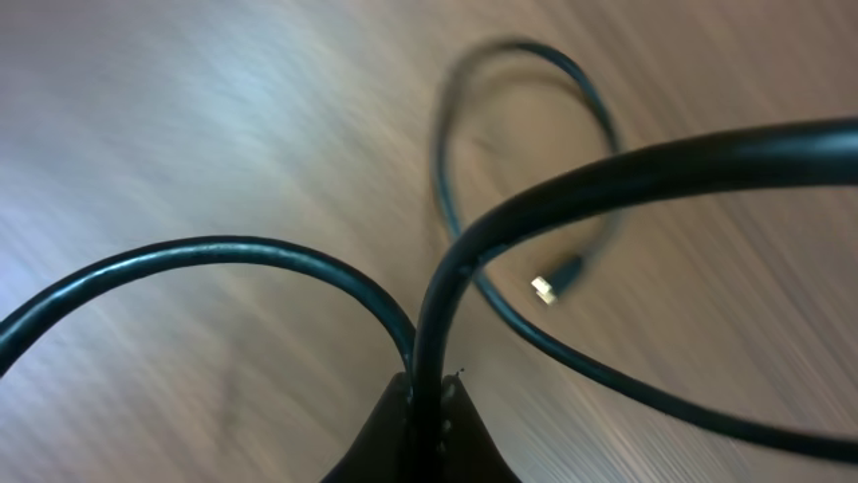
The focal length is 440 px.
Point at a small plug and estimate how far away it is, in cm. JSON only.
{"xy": [553, 283], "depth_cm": 21.7}
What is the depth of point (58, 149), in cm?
17.0
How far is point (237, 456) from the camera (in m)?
0.19
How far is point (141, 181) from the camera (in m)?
0.18
